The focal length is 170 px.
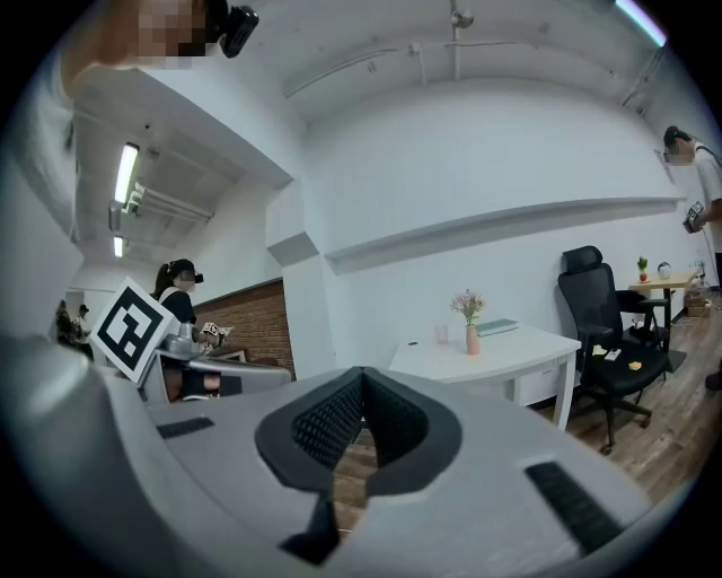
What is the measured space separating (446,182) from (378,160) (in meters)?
0.574

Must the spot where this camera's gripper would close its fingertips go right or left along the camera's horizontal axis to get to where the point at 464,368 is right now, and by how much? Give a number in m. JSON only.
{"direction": "right", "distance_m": 0.388}

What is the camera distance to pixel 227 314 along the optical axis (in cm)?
202.2

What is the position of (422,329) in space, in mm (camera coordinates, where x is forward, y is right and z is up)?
(1137, 425, -303)

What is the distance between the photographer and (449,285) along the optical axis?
1101 millimetres

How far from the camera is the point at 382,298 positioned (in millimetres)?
1260

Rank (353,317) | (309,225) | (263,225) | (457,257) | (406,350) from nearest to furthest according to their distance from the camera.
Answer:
(406,350) < (457,257) < (309,225) < (353,317) < (263,225)

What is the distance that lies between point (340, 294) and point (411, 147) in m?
1.340

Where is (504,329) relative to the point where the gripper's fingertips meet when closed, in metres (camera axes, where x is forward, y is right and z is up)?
(0.698, 0.838, -0.198)

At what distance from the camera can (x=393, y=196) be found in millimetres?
1135

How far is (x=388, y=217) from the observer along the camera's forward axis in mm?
1133

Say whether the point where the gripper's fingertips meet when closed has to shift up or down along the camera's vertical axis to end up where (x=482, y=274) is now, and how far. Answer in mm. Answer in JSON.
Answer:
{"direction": "up", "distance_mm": 129}

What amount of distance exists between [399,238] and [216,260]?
2517mm

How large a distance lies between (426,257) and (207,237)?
3.330 metres

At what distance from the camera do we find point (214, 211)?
2.244m

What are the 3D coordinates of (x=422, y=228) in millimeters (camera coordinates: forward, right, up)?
(1069, 404, 382)

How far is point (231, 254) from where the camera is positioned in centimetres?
184.2

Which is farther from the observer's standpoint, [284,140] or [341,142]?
[341,142]

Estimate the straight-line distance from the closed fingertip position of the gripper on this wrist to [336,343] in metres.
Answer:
1.166

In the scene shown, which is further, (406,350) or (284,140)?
(284,140)

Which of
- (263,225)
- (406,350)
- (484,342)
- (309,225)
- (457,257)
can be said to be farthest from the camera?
(263,225)

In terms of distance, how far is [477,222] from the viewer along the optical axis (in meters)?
1.058

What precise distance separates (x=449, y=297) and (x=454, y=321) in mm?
165

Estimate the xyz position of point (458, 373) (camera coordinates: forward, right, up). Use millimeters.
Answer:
(521, 344, -311)

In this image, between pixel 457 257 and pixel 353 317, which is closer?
pixel 457 257

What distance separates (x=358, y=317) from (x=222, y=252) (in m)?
2.117

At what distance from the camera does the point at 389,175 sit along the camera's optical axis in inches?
45.59
